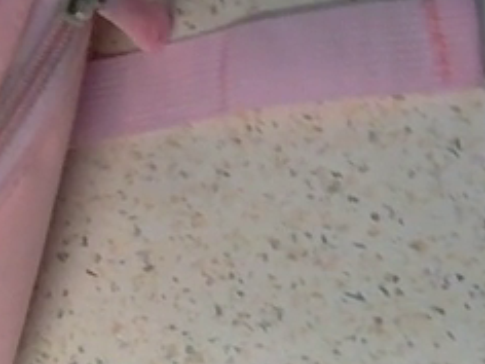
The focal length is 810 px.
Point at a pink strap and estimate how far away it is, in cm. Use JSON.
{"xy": [407, 46], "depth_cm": 21.6}
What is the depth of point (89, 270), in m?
0.257
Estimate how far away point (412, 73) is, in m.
0.216
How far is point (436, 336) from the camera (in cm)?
21.3
